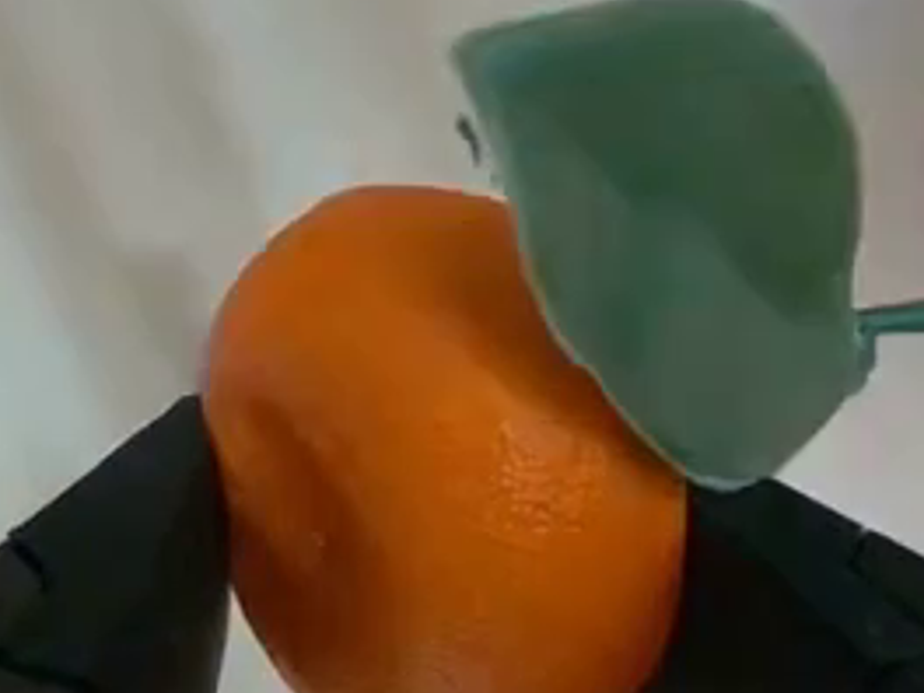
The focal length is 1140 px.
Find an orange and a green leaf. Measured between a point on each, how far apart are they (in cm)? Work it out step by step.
Orange: pixel (456, 526), depth ≈ 7.9 cm
Green leaf: pixel (652, 96), depth ≈ 7.7 cm
Difference in the image plane ≈ 3.2 cm
Depth difference = 7.9 - 7.7 = 0.2 cm
Distance = sqrt(difference in the image plane^2 + depth difference^2) = sqrt(3.2^2 + 0.2^2) = 3.2 cm
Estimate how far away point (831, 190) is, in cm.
7.7
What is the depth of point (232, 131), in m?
0.26
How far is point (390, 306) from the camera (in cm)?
8.5
